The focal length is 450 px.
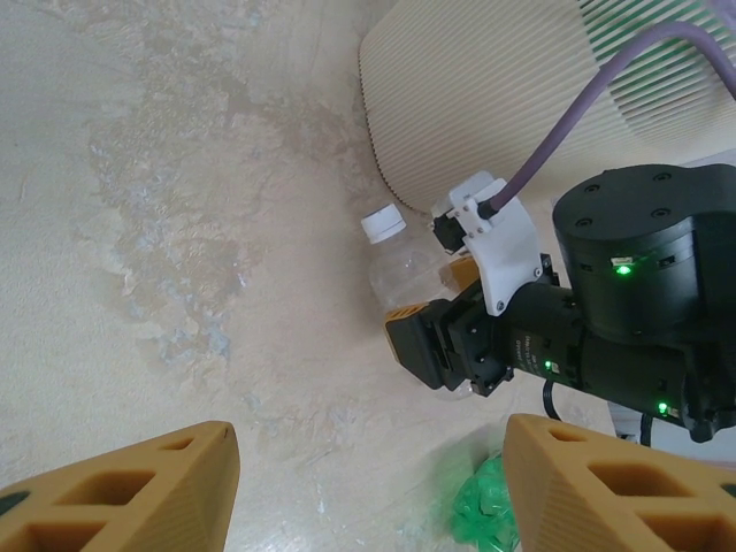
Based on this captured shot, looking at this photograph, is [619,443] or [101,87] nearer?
[619,443]

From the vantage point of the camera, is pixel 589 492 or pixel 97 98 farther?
pixel 97 98

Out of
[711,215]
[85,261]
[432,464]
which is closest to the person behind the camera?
[711,215]

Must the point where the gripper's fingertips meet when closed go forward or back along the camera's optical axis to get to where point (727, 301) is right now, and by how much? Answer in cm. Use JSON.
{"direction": "forward", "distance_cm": 8.3}

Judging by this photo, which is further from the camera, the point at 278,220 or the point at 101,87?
the point at 278,220

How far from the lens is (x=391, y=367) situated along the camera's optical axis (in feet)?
1.227

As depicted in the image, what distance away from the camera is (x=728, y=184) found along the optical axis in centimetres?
16.6

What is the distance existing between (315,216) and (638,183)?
0.227 metres

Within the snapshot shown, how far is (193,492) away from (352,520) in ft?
0.916

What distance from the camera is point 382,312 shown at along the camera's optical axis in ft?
1.254

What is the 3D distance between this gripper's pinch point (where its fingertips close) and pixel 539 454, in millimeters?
35

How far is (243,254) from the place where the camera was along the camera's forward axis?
0.303m

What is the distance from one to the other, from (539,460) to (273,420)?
24.2 centimetres

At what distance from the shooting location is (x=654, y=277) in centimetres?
17.5

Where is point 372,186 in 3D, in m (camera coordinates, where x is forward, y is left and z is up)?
(0.409, -0.008, 0.078)

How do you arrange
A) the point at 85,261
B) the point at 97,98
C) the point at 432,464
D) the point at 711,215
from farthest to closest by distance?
the point at 432,464
the point at 97,98
the point at 85,261
the point at 711,215

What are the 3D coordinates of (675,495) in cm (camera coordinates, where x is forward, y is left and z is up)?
(6.3, -4.4, -3.2)

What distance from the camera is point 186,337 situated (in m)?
0.265

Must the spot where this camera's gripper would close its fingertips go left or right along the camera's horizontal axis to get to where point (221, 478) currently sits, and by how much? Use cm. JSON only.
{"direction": "left", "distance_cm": 2.8}

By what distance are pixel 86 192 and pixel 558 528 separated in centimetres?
26.8

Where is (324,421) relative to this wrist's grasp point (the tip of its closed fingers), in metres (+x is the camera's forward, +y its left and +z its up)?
(0.224, 0.028, -0.071)

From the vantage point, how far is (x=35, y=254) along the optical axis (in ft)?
0.732

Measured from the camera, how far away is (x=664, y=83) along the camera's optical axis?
25.6cm

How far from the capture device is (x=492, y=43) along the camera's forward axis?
31.7 centimetres

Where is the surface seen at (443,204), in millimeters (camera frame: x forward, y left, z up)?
(263, -47, 40)

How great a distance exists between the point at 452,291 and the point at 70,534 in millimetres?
346

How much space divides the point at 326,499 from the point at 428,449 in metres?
0.113
